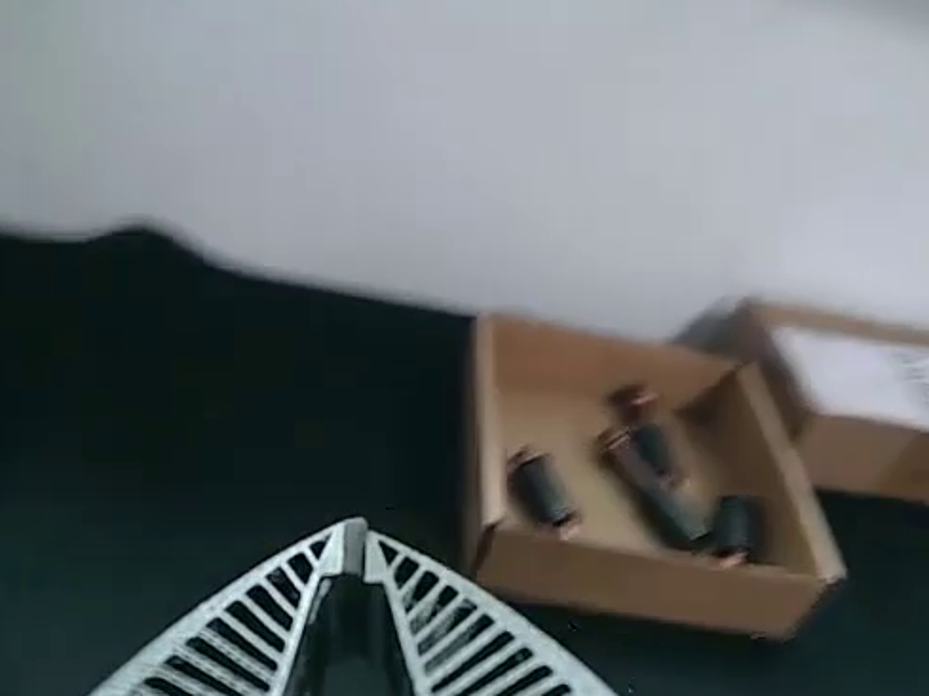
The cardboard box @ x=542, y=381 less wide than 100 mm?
No
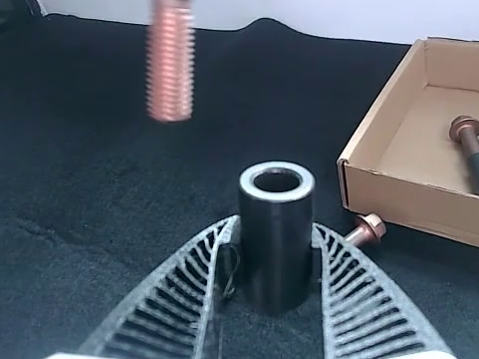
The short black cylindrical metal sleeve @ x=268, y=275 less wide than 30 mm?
Yes
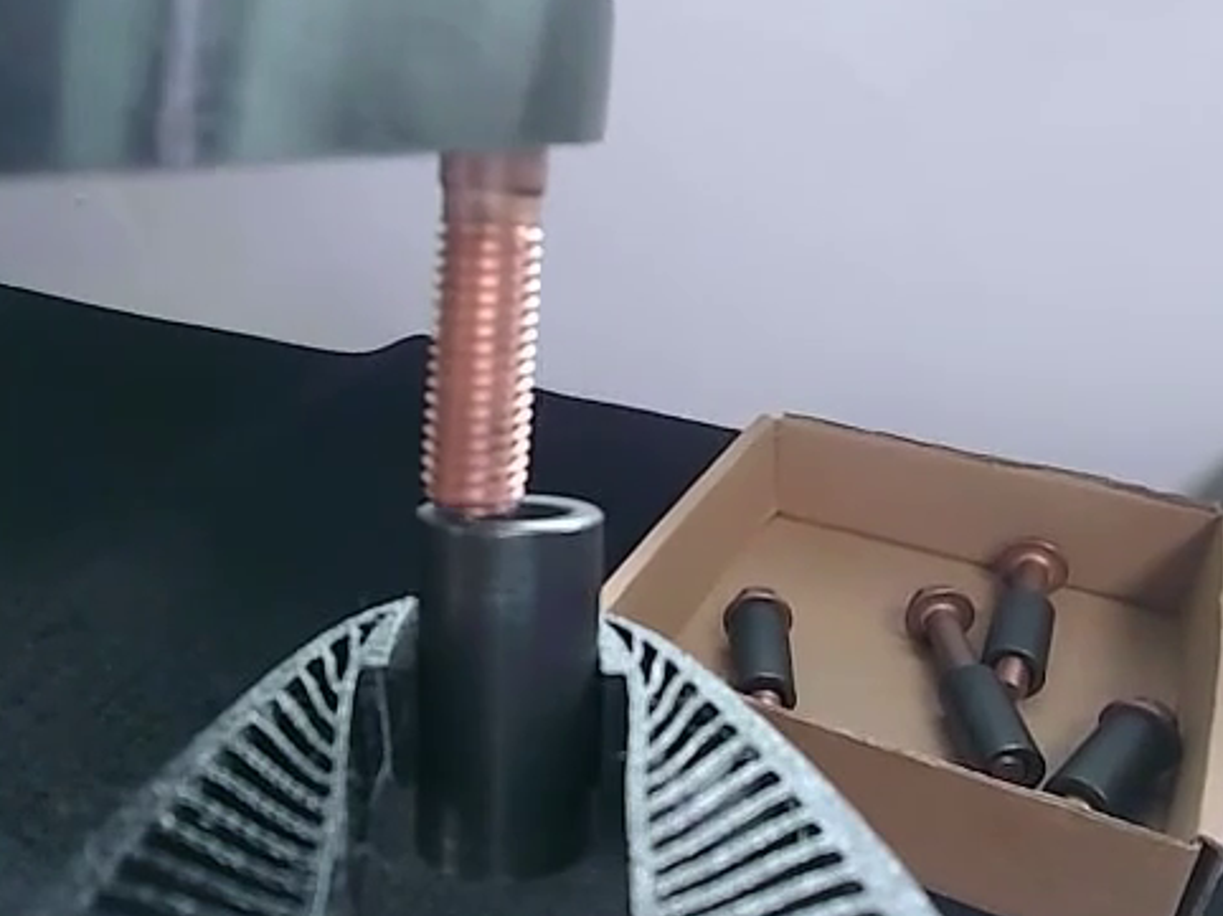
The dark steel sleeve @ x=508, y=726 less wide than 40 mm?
Yes
